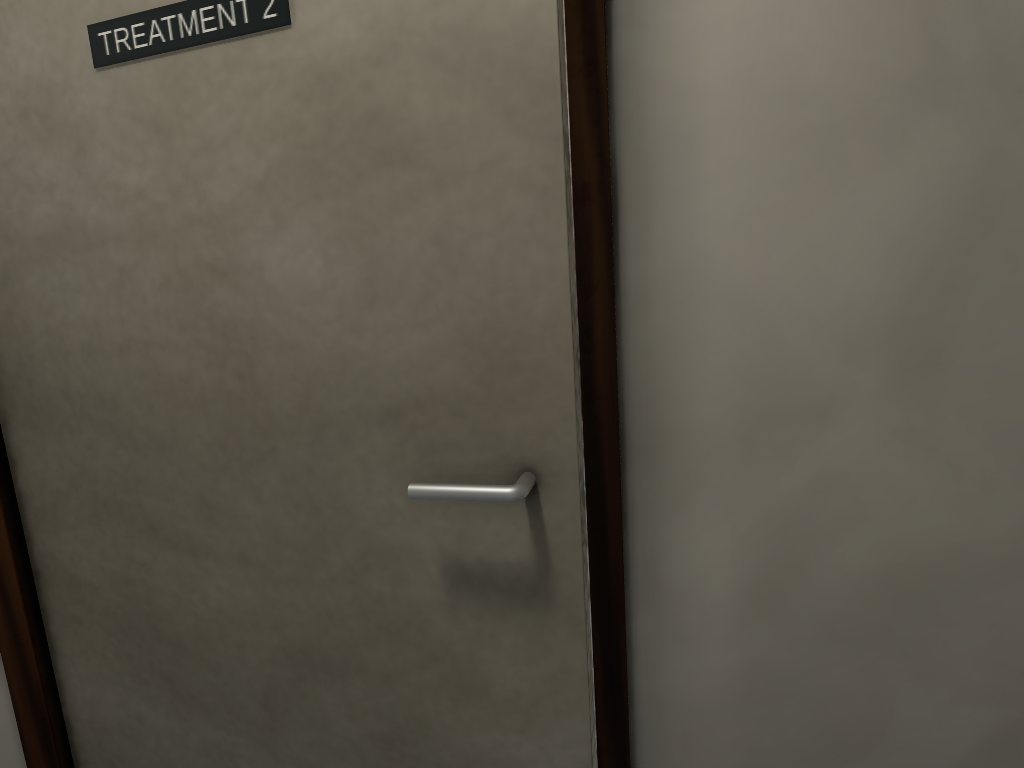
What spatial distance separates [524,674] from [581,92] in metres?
0.768

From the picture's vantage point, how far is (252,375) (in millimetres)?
698

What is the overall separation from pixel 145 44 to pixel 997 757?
166.8 cm

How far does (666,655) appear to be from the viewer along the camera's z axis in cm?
88.5

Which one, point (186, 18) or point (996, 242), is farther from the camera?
point (996, 242)

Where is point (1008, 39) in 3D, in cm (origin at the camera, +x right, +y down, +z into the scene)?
(68.4, -47.5, 74.4)

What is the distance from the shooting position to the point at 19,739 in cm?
90.0

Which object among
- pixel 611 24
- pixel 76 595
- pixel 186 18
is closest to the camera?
pixel 186 18

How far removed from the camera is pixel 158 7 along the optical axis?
2.108 feet

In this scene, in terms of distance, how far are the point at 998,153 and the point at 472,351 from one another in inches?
31.73

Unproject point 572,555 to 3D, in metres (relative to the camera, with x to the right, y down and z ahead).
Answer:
(0.070, 0.199, 0.628)

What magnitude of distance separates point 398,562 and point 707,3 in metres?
0.852

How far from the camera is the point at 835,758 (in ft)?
3.010

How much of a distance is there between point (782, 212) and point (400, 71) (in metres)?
0.553

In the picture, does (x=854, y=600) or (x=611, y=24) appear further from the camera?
(x=854, y=600)

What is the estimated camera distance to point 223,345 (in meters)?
0.701

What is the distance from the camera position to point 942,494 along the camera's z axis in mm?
846

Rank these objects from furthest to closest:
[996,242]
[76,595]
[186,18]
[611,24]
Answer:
[76,595] → [996,242] → [611,24] → [186,18]

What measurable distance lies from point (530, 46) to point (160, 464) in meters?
0.720

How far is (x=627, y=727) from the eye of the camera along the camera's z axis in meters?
0.894

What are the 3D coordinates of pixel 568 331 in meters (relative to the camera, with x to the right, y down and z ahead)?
(0.061, -0.057, 0.586)

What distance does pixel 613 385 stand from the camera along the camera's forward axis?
0.805m
